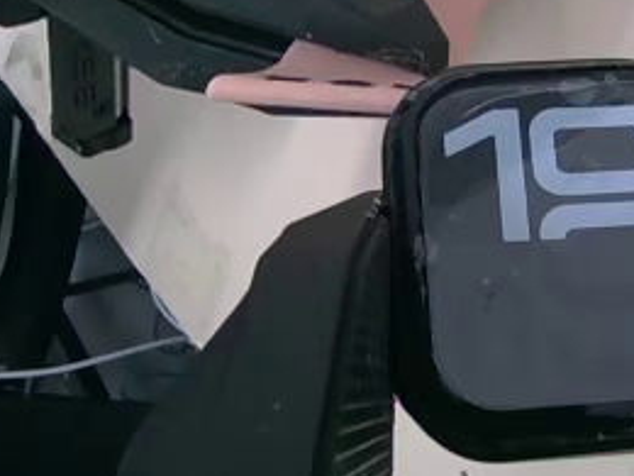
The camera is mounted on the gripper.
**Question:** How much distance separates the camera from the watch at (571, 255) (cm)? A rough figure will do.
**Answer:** 9

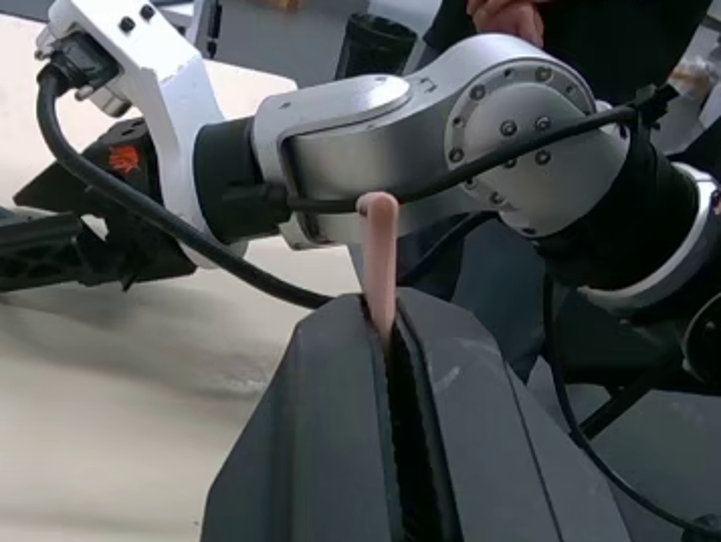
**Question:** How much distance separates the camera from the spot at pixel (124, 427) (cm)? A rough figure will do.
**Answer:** 28

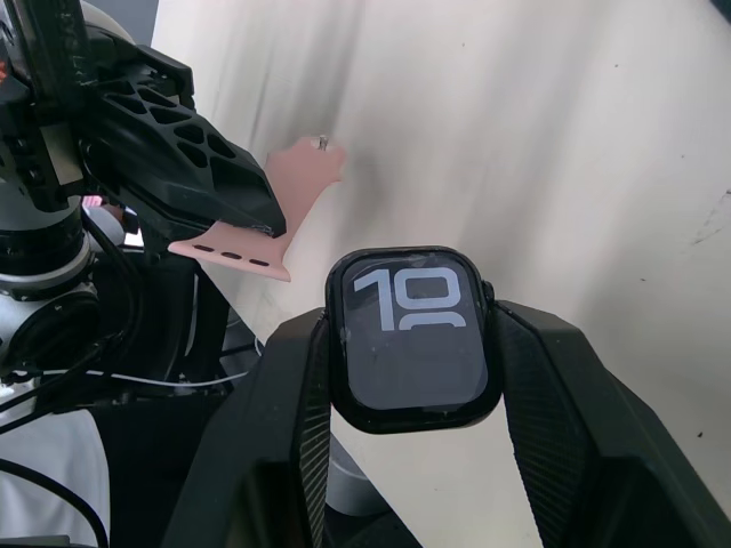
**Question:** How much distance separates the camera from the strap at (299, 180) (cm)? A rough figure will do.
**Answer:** 16

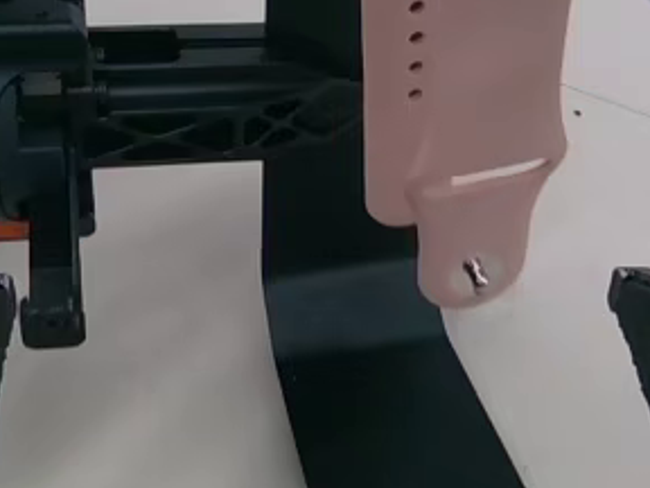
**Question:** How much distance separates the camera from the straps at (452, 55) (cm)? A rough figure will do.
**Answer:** 17

